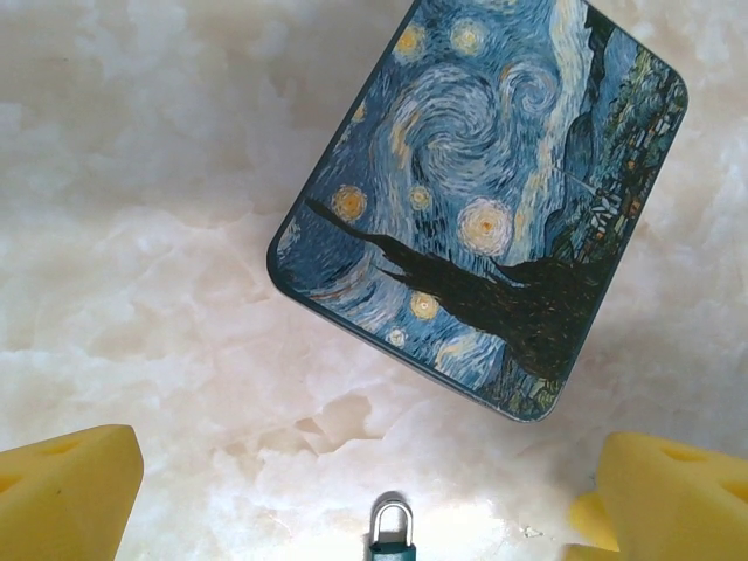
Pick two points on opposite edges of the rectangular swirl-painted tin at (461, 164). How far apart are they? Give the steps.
Real size ≈ 12.6 cm
Opposite edges: (353, 106), (621, 250)
Size in pixels = sqrt((621 - 353)^2 + (250 - 106)^2) = 304 px
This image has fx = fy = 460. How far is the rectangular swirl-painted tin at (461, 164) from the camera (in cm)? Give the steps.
Distance from the camera = focal length * real size / size in pixels = 460 * 12.6 / 304 = 19.1 cm
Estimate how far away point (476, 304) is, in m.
0.178
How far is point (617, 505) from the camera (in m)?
0.088
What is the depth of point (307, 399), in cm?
23.6
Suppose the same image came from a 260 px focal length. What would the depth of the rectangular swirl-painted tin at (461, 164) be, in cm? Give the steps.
Distance from the camera = focal length * real size / size in pixels = 260 * 12.6 / 304 = 10.8 cm
